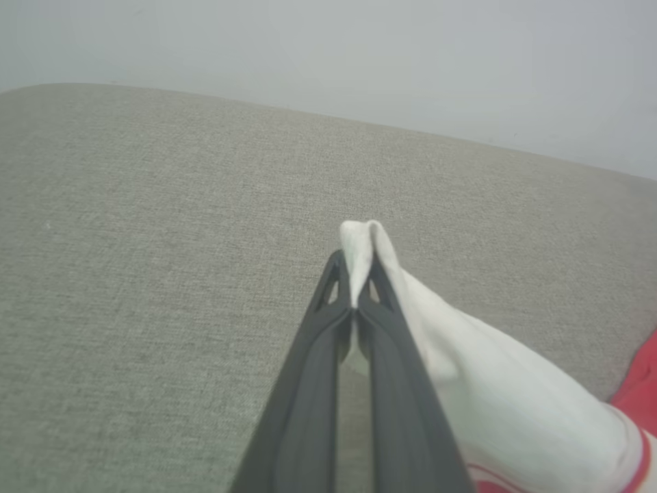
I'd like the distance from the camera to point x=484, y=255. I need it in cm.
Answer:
21.9
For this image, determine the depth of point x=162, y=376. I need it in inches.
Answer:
5.7
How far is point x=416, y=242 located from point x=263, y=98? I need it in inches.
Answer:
16.7
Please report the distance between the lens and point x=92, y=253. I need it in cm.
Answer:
18.6
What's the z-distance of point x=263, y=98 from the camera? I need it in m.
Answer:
0.536
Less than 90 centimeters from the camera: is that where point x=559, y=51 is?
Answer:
Yes
